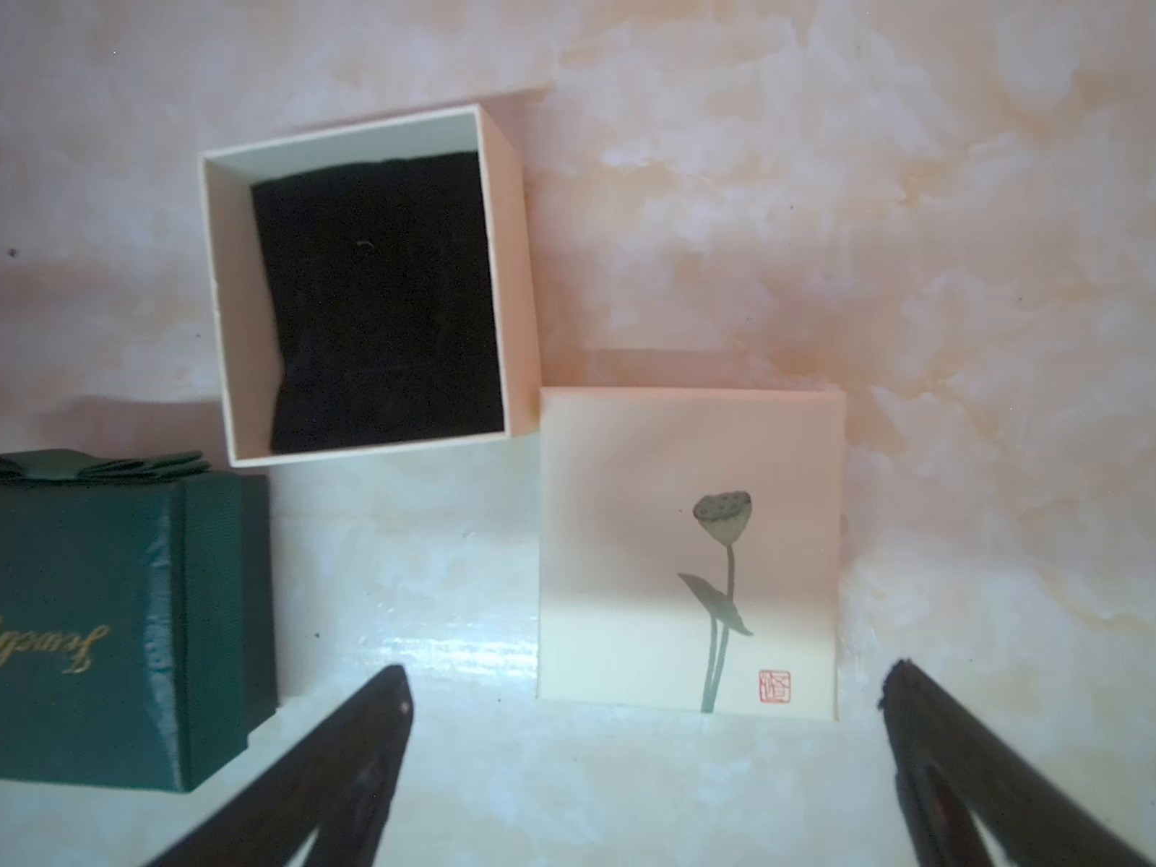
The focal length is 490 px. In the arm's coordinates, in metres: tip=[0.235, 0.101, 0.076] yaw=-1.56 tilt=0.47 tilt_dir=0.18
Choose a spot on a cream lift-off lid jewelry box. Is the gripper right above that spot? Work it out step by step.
Cream lift-off lid jewelry box: pixel (228, 301)
Going straight down, the gripper lands at: (658, 610)
Gap right in the image ≈ -0.131 m
Gap up in the image ≈ 0.082 m
Image right, in the arm's axes = (cos(yaw), sin(yaw)) = (cos(-1.56), sin(-1.56)) = (0.011, -1.000)
Image up, in the arm's axes = (-sin(yaw), cos(yaw)) = (1.000, 0.011)
Move = gap right * image right + gap up * image up = -0.131 * (0.011, -1.000) + 0.082 * (1.000, 0.011) = (0.081, 0.132) m
Goal = tip + move = (0.235, 0.101) + (0.081, 0.132) = (0.316, 0.233) m
Length of the move = sqrt(0.081^2 + 0.132^2) = 0.155 m
Lined up (within 0.02 m)? 0.155 >= 0.02, so no
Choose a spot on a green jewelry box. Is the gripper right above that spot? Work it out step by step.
Green jewelry box: pixel (89, 630)
Going straight down, the gripper lands at: (658, 610)
Gap right in the image ≈ -0.162 m
Gap up in the image ≈ -0.007 m
Image right, in the arm's axes = (cos(yaw), sin(yaw)) = (cos(-1.56), sin(-1.56)) = (0.011, -1.000)
Image up, in the arm's axes = (-sin(yaw), cos(yaw)) = (1.000, 0.011)
Move = gap right * image right + gap up * image up = -0.162 * (0.011, -1.000) + (-0.007) * (1.000, 0.011) = (-0.009, 0.162) m
Goal = tip + move = (0.235, 0.101) + (-0.009, 0.162) = (0.226, 0.263) m
Length of the move = sqrt((-0.009)^2 + 0.162^2) = 0.162 m
Lined up (within 0.02 m)? 0.162 >= 0.02, so no
